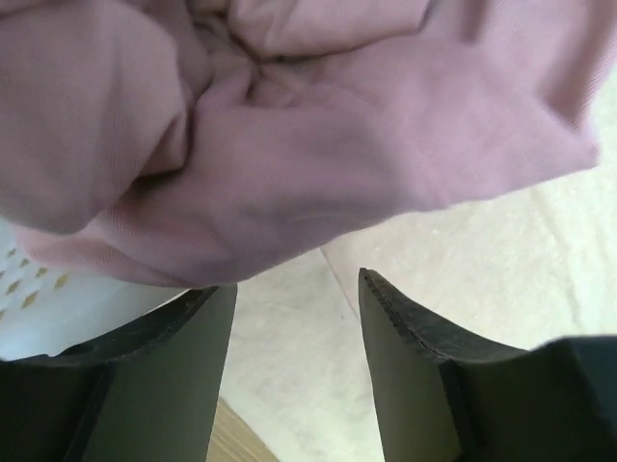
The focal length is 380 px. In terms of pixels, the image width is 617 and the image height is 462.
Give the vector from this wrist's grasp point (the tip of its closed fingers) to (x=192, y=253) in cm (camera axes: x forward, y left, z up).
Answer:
(-6.2, 2.2, 1.2)

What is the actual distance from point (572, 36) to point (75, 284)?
0.148 metres

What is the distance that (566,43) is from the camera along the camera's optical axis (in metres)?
0.084

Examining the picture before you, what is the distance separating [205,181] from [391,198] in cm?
4.3

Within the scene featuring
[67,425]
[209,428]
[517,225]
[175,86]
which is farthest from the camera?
[517,225]

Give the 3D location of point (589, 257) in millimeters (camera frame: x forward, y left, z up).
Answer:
(265, -198, -15)

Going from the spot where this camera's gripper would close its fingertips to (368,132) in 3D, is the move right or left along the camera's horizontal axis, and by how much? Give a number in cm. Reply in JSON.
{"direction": "right", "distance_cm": 1.8}

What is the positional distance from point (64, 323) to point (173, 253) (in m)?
0.059

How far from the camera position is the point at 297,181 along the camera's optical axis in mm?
83

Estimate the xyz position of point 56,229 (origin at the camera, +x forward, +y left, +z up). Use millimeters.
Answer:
(65, 44, 1)

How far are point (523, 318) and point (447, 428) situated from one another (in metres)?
0.248

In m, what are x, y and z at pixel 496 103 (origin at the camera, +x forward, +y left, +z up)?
(0.082, -0.041, 0.029)

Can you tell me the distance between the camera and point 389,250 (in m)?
0.228

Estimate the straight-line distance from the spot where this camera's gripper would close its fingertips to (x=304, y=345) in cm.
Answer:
10.3

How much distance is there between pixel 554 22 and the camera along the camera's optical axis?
0.084 metres

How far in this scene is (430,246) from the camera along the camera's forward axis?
0.233m

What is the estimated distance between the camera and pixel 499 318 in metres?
0.266

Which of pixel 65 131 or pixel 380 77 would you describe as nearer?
pixel 65 131

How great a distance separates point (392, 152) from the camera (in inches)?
3.17

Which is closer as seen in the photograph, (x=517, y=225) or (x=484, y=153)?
(x=484, y=153)

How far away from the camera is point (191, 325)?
0.096 meters

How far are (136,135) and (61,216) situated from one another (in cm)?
2.0

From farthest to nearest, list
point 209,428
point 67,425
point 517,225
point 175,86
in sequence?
point 517,225 > point 209,428 > point 175,86 > point 67,425

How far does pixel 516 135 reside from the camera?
0.083m

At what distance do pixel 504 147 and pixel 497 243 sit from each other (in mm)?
179

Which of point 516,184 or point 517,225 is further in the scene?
point 517,225

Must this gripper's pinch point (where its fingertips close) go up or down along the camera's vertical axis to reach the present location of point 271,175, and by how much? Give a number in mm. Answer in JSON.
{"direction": "up", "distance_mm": 30}
